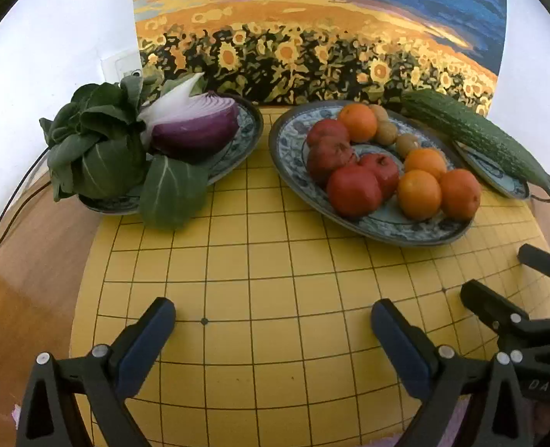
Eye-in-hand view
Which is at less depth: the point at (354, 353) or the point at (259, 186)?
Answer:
the point at (354, 353)
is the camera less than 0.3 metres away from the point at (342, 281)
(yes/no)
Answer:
yes
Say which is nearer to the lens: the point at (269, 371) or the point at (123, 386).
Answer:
the point at (123, 386)
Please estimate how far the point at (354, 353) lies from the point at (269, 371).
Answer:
0.043 metres
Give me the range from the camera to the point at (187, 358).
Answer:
0.096 metres
